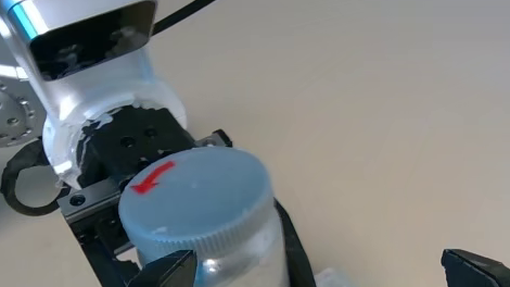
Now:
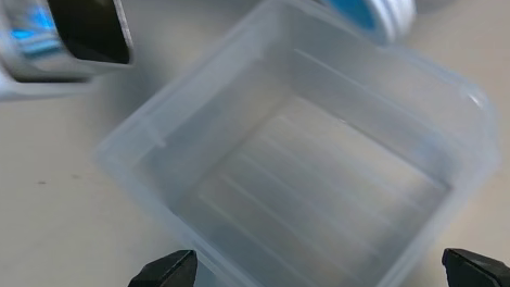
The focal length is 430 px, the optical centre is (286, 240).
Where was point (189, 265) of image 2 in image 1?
on the gripper
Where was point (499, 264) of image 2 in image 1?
on the gripper
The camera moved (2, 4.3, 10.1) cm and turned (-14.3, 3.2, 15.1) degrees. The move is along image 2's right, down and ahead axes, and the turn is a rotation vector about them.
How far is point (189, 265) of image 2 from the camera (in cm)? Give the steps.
Same point in image 1: it moves with the camera, so can't triangulate
Depth ≈ 11.7 cm
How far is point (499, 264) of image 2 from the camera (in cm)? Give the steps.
Same point in image 1: it moves with the camera, so can't triangulate
Depth ≈ 10.6 cm
